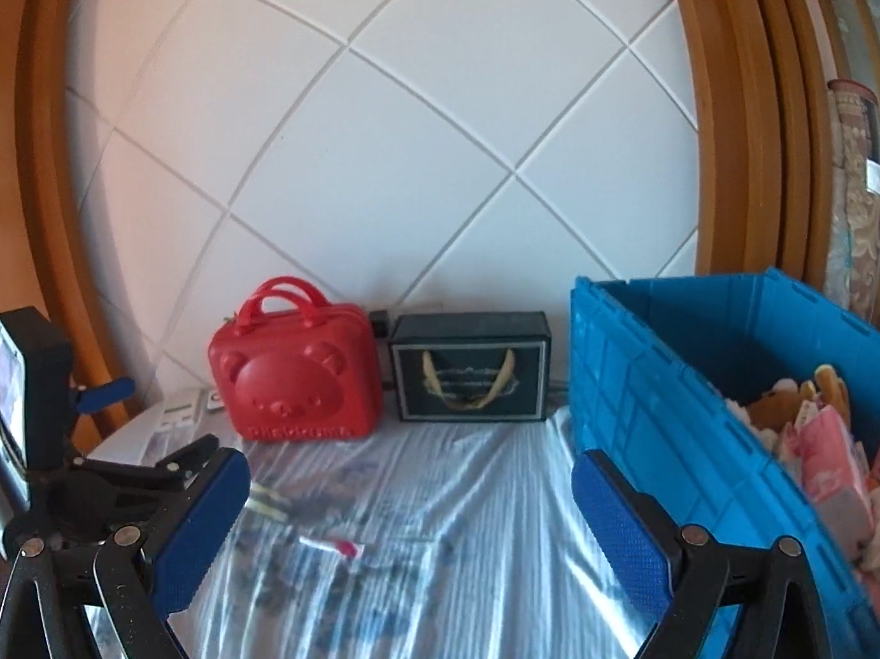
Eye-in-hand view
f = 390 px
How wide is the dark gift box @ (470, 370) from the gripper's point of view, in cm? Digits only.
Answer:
27
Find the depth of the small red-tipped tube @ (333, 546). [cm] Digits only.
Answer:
48
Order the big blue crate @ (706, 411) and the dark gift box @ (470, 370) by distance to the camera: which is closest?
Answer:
big blue crate
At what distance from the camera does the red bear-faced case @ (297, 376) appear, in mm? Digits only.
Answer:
610
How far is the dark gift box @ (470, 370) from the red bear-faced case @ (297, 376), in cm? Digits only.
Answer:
29
